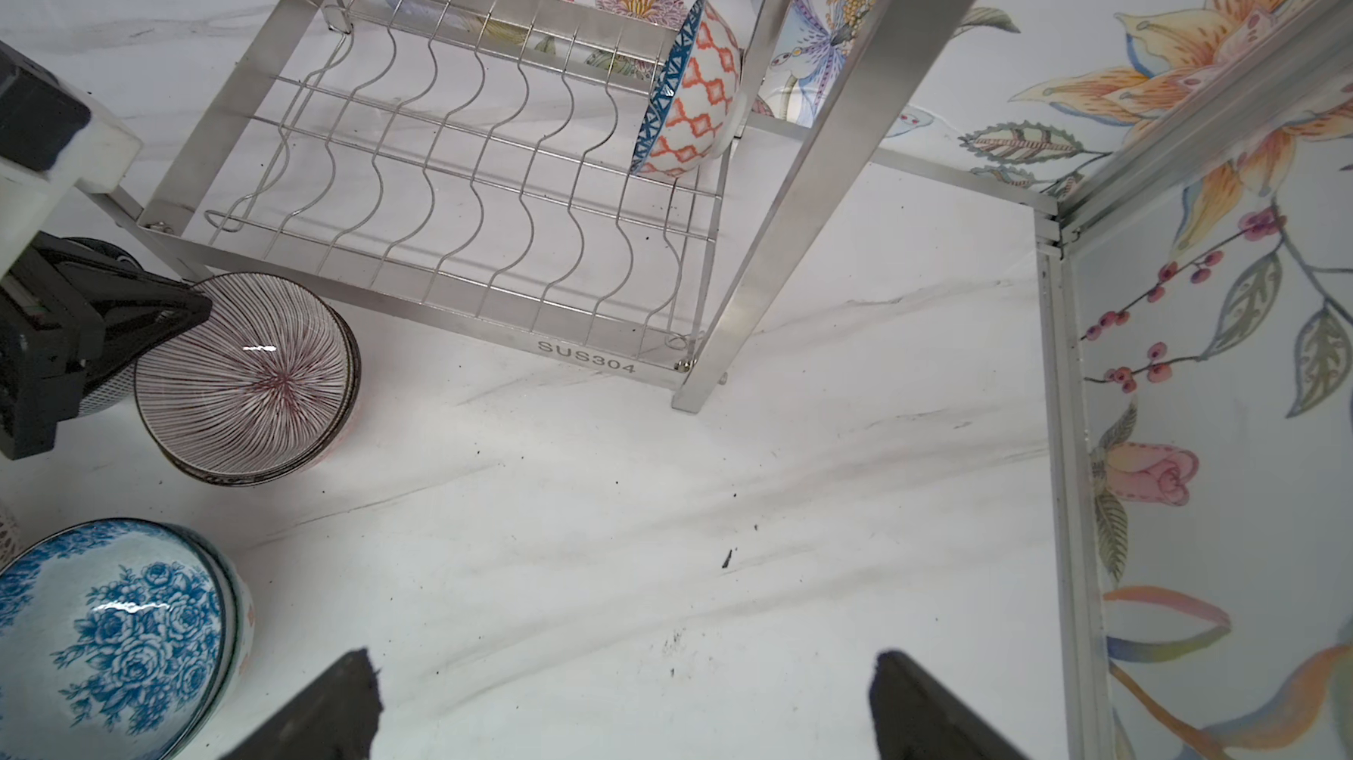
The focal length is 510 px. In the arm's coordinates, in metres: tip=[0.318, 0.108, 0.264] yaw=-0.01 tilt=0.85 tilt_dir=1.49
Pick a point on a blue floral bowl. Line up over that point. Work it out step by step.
Blue floral bowl: at (91, 643)
Going straight down, the gripper lands at: (581, 628)
Error right in the image ~ -0.267 m
Error up in the image ~ -0.005 m
Image right, in the arm's axes = (cos(yaw), sin(yaw)) = (cos(-0.01), sin(-0.01)) = (1.000, -0.010)
Image up, in the arm's axes = (-sin(yaw), cos(yaw)) = (0.010, 1.000)
Move = error right * image right + error up * image up = -0.267 * (1.000, -0.010) + (-0.005) * (0.010, 1.000) = (-0.267, -0.002) m
Goal = tip + move = (0.318, 0.108) + (-0.267, -0.002) = (0.051, 0.106) m
Distance to move = sqrt((-0.267)**2 + (-0.002)**2) = 0.267 m
Lined up to begin with (within 0.02 m)? 0.267 >= 0.02, so no
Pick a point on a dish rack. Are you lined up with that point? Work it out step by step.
Dish rack: at (404, 157)
Going straight down, the gripper lands at: (581, 628)
Error right in the image ~ -0.158 m
Error up in the image ~ 0.345 m
Image right, in the arm's axes = (cos(yaw), sin(yaw)) = (cos(-0.01), sin(-0.01)) = (1.000, -0.010)
Image up, in the arm's axes = (-sin(yaw), cos(yaw)) = (0.010, 1.000)
Move = error right * image right + error up * image up = -0.158 * (1.000, -0.010) + 0.345 * (0.010, 1.000) = (-0.155, 0.347) m
Goal = tip + move = (0.318, 0.108) + (-0.155, 0.347) = (0.163, 0.455) m
Distance to move = sqrt((-0.155)**2 + 0.347**2) = 0.380 m
Lined up (within 0.02 m)? 0.380 >= 0.02, so no
